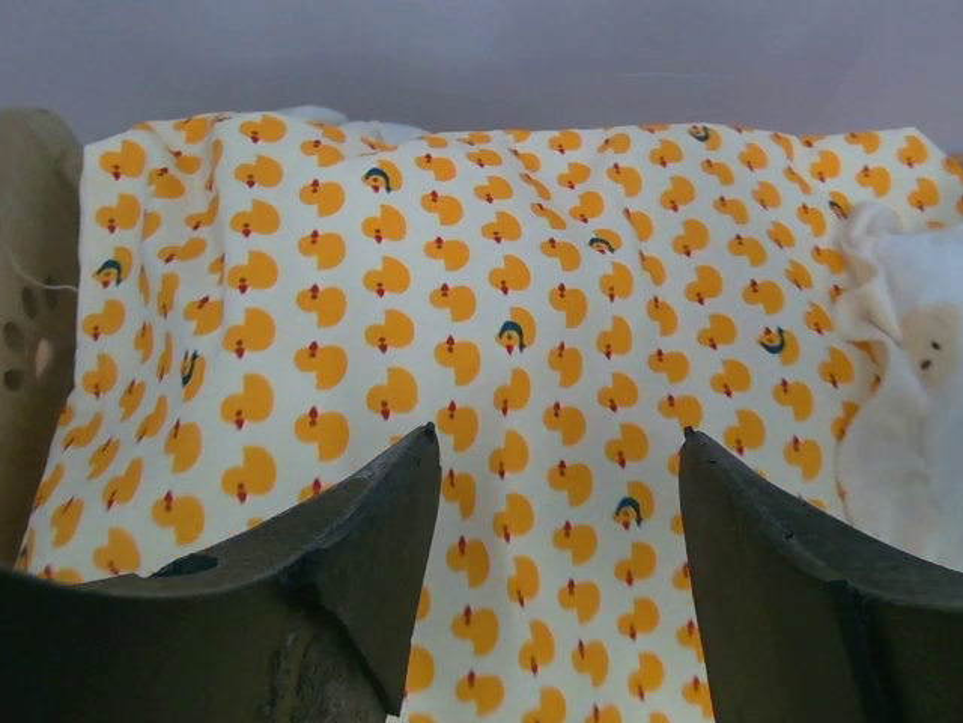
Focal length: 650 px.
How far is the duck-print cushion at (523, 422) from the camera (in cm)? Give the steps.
Real size: about 28.7 cm
Edges: (66, 411), (843, 430)
Size in the image = sqrt((843 - 66)^2 + (430 - 411)^2) = 777 px
Depth = focal length * real size / size in the image = 650 * 28.7 / 777 = 24.0 cm
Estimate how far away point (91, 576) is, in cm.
19.9
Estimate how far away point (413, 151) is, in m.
0.258
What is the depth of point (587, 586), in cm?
23.3
